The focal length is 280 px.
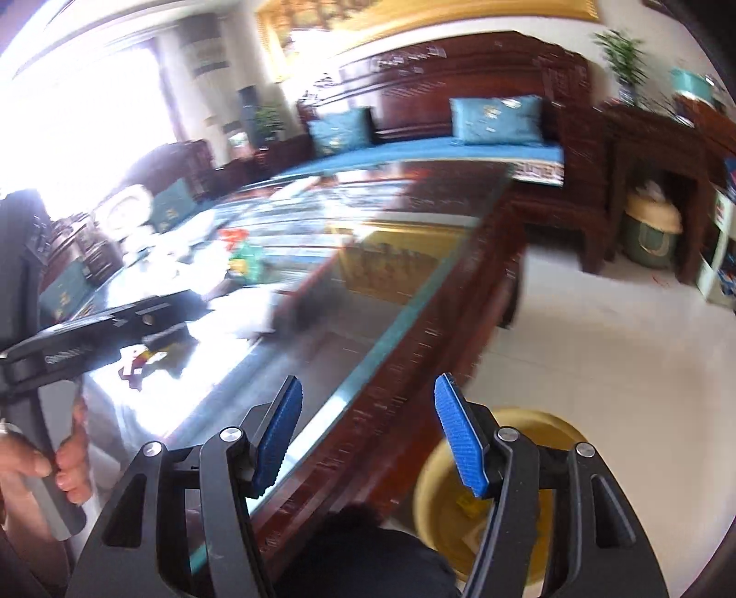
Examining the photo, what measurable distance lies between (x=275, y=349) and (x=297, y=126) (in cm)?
244.2

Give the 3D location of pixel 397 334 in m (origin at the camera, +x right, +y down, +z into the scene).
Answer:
(0.026, 0.021, 0.233)

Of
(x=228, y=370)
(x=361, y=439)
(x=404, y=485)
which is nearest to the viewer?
(x=361, y=439)

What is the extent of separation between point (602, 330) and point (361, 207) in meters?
0.867

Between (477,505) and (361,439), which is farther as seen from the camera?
(477,505)

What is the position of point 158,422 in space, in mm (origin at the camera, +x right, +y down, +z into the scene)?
(-210, 114, 210)

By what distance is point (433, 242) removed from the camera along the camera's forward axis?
33.5 centimetres

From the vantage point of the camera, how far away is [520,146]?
1029mm

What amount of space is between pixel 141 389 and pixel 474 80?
183.0cm

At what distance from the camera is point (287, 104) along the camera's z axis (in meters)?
1.922

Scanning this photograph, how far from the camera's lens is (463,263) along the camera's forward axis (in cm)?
32.2

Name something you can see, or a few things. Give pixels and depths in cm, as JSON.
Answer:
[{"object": "yellow bin", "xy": [566, 428], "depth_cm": 32.1}]

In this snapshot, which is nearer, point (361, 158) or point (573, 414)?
point (573, 414)

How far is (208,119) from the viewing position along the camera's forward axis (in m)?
1.860

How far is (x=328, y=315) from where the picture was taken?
0.899 feet

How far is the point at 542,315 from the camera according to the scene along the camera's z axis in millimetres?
828

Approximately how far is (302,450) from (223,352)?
6.07 inches

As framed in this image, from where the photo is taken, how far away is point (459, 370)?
408 millimetres
